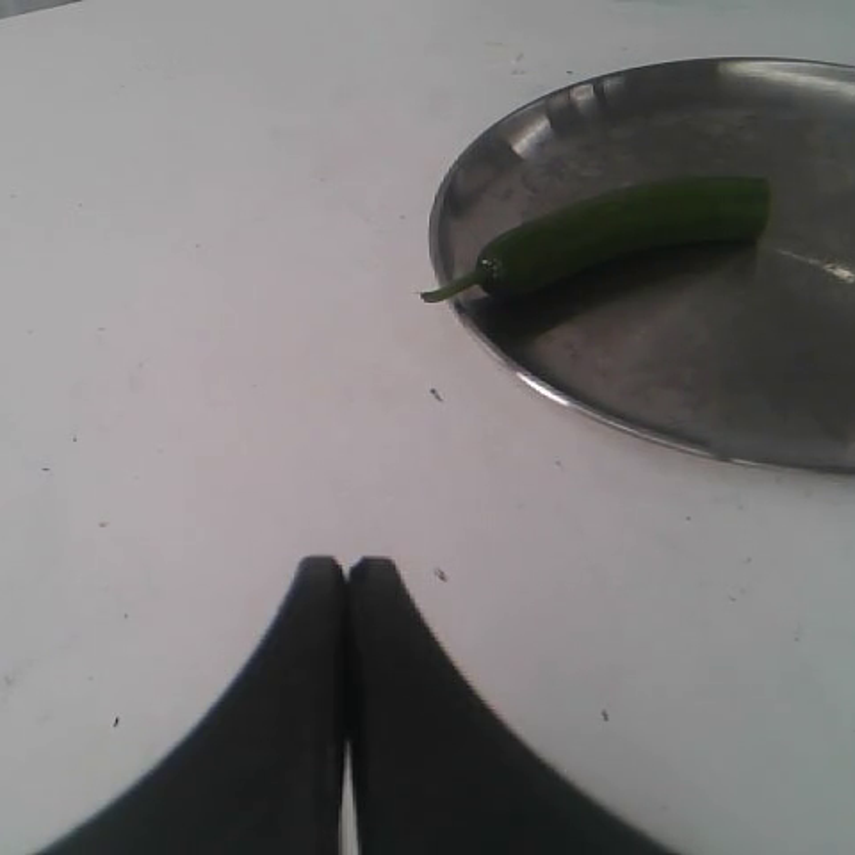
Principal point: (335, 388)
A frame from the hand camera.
Prompt: Where in 3D space is the vegetable, relative to the camera? Use the camera axes x right, y up, z backward and give the answer in meters.
Response: 0.111, 0.064, -0.339

